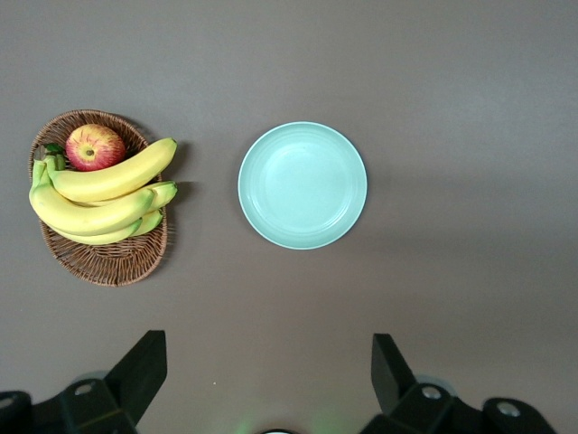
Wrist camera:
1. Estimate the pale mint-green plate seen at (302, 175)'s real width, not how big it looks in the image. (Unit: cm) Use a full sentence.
The width across the pale mint-green plate seen at (302, 175) works out to 20.0 cm.
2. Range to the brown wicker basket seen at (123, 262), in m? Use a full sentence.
Along the camera's viewing axis, the brown wicker basket seen at (123, 262) is 0.591 m out.
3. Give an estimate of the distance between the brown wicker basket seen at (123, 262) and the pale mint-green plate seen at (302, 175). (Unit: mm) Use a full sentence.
A string stretched from the brown wicker basket seen at (123, 262) to the pale mint-green plate seen at (302, 175) would measure 336 mm.
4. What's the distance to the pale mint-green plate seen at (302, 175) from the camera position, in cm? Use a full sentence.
The distance between the lens and the pale mint-green plate seen at (302, 175) is 55.9 cm.
